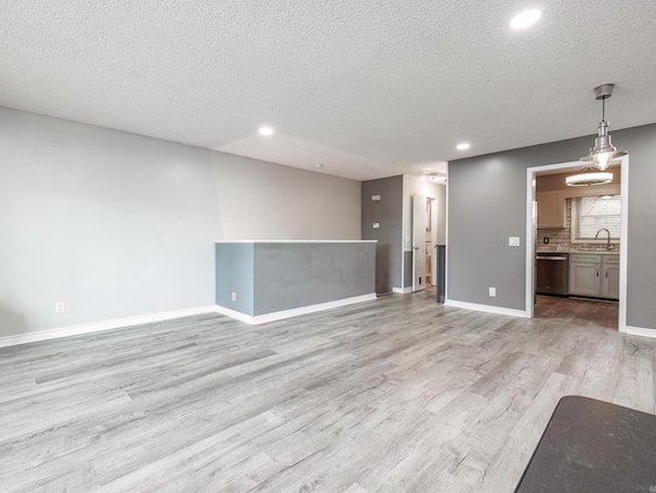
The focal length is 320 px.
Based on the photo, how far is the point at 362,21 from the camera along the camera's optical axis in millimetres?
2064

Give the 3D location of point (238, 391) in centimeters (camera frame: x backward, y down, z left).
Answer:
(-239, 110, 69)

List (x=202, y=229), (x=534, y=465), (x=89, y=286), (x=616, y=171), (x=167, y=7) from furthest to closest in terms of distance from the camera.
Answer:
(x=616, y=171), (x=202, y=229), (x=89, y=286), (x=167, y=7), (x=534, y=465)

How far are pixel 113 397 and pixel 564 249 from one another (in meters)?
8.02

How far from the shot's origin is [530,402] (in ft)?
7.60

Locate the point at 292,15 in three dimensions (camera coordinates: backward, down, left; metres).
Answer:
(-2.00, -1.45, 0.23)

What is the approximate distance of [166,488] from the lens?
57.3 inches

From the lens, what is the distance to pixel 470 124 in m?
3.86

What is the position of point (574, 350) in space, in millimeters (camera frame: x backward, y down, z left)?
(-3419, 1078, -2552)

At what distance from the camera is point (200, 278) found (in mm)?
4840

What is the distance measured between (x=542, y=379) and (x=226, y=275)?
3959 mm

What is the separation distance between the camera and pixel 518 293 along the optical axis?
4925 millimetres

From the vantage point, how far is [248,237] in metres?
5.43

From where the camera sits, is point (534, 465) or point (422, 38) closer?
point (534, 465)

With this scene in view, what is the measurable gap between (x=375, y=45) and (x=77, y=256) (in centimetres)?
395

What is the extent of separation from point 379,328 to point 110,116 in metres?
4.07

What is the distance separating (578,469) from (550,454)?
0.05m

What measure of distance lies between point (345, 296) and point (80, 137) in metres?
4.33

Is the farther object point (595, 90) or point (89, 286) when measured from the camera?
point (89, 286)

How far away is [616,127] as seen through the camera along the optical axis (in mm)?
4006

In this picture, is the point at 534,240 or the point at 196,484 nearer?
the point at 196,484

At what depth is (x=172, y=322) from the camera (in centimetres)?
428

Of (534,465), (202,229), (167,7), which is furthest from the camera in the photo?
(202,229)
